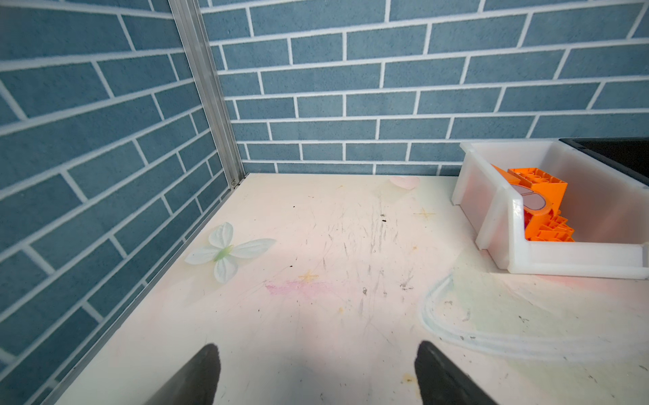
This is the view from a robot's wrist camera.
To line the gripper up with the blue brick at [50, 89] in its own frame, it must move 0.09 metres up.
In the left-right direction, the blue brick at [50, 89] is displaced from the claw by 0.28 metres left.
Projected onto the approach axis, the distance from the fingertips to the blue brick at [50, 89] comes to 0.21 metres.
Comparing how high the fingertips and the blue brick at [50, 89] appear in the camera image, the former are lower.
